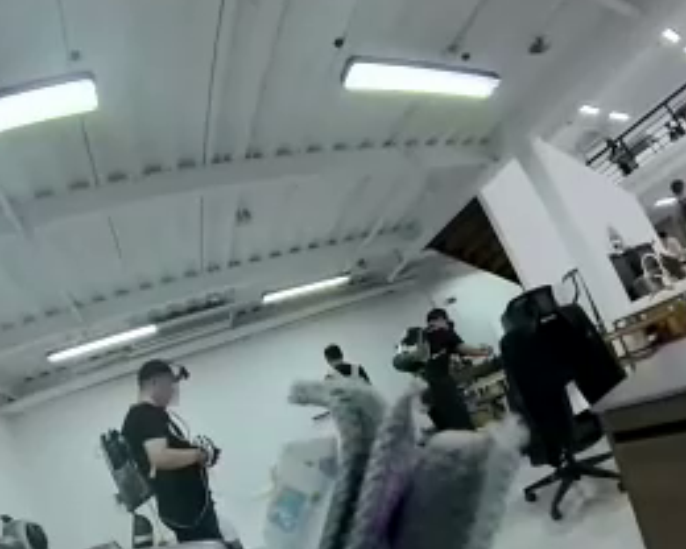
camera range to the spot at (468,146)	13.0 feet
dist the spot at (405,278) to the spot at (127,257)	11.6 feet
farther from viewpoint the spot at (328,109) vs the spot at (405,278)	the spot at (405,278)
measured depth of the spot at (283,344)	16.1 feet
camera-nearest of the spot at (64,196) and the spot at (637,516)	the spot at (637,516)
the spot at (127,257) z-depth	11.3 feet
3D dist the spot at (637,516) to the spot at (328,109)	9.5 feet
